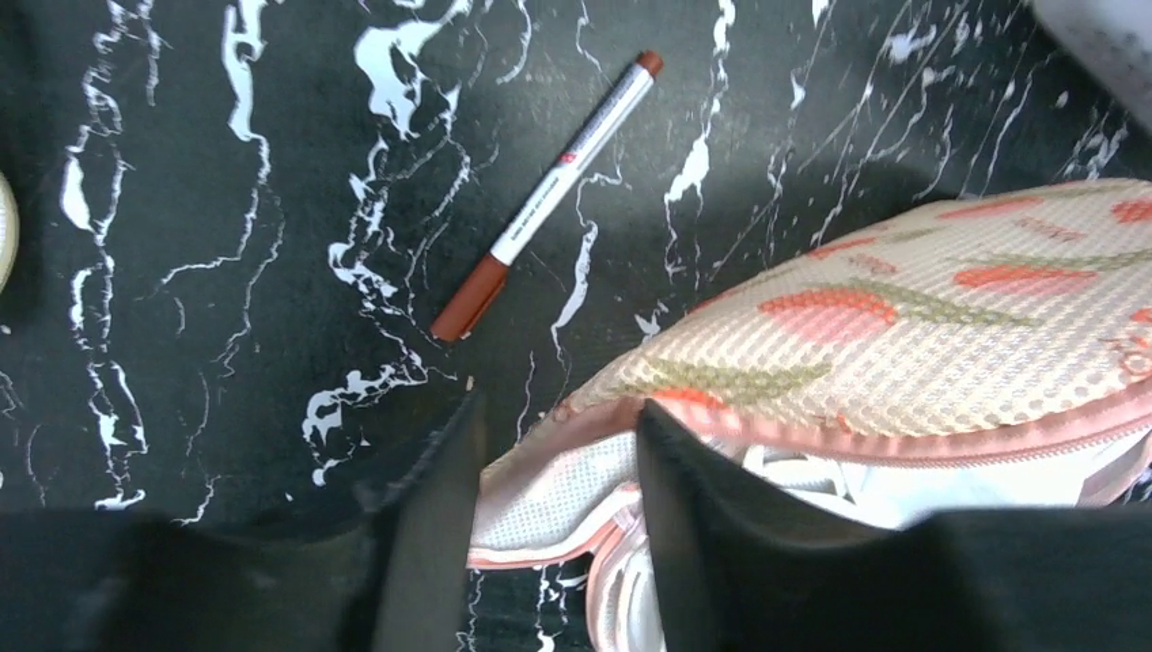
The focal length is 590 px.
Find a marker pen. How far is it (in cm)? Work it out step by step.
Position in the image: (462, 313)
Edge pixels: (442, 339), (655, 54)
Size in the image = sqrt((655 - 442)^2 + (339 - 54)^2) = 356 px
Physical size: about 14.1 cm
Depth = focal length * physical size / size in the image = 590 * 14.1 / 356 = 23.4 cm
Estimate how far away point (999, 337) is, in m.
0.13
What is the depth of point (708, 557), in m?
0.07
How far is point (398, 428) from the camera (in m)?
0.27
